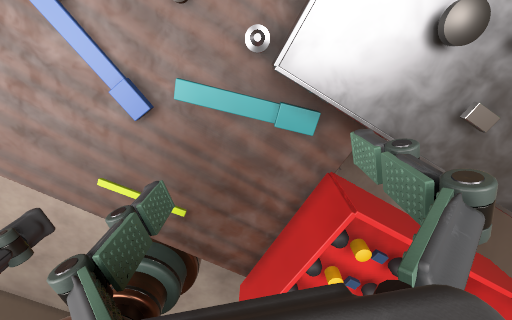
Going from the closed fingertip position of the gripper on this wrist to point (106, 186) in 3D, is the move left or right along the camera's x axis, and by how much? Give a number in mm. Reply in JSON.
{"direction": "left", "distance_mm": 295}

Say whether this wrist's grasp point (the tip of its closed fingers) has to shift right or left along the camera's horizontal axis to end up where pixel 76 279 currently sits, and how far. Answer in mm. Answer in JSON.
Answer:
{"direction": "left", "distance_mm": 74}

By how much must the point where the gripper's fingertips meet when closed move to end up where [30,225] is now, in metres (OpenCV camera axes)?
(-0.188, 0.046, 0.022)

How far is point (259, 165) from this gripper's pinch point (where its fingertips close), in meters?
0.273

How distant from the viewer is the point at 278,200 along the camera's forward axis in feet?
1.556

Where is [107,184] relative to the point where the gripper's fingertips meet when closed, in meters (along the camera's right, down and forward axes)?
(-0.292, 0.040, 0.284)

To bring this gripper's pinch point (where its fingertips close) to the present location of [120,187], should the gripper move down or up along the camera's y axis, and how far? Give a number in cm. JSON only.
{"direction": "down", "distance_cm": 4.6}

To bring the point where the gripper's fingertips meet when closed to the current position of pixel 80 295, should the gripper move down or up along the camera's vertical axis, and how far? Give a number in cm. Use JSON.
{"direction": "down", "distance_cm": 4.2}

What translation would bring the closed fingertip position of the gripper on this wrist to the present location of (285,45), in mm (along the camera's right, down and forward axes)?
(39, -161, 138)

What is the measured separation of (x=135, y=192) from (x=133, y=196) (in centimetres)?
1.0

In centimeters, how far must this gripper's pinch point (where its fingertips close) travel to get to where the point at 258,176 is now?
28.4

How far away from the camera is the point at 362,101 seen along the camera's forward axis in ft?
1.267

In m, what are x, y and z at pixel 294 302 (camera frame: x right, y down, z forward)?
(0.008, 0.029, 0.048)

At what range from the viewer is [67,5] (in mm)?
343

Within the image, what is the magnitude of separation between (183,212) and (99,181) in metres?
0.171

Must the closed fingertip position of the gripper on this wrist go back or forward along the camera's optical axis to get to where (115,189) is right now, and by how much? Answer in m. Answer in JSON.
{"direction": "forward", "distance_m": 0.288}

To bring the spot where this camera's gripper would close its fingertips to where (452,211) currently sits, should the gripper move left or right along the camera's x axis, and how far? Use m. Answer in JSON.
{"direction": "right", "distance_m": 0.063}

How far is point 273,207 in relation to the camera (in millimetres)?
481

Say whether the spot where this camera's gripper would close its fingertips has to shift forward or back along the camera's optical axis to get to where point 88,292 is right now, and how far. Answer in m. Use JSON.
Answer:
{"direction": "back", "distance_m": 0.085}
